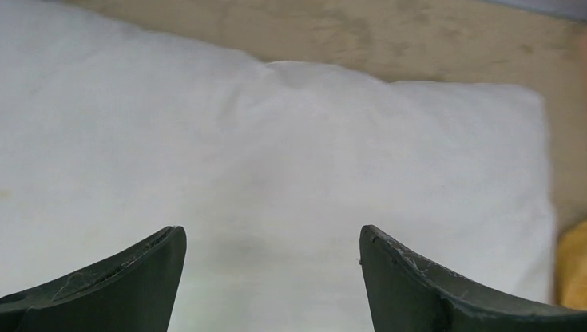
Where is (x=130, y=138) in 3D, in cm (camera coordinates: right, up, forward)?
(-10.7, 1.8, 22.3)

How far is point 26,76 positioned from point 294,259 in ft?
0.715

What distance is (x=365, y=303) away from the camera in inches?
8.76

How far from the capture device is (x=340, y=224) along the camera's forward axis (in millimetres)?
231

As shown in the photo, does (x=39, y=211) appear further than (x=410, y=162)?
No

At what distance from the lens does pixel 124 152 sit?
0.719ft

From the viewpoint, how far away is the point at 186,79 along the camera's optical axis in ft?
0.816

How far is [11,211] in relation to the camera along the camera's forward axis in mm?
195

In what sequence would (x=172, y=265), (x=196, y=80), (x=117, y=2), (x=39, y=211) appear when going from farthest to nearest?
(x=117, y=2) > (x=196, y=80) > (x=39, y=211) > (x=172, y=265)

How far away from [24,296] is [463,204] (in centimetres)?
25.9

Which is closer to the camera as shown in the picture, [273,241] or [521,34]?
[273,241]

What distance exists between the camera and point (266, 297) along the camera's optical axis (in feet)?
0.681

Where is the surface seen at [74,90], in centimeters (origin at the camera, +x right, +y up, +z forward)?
(-14.9, 5.1, 23.1)

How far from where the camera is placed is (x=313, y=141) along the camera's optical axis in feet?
0.807

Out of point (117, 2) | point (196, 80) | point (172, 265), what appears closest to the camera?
point (172, 265)

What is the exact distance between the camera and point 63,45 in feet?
0.802

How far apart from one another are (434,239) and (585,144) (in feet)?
1.498

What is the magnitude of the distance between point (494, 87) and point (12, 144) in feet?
1.305

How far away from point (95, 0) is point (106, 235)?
431 mm

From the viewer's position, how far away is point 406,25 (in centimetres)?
53.4

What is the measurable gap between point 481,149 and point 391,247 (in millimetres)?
203

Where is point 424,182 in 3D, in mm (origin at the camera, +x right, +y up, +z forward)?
(96, -12, 252)

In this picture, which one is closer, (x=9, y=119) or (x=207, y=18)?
(x=9, y=119)
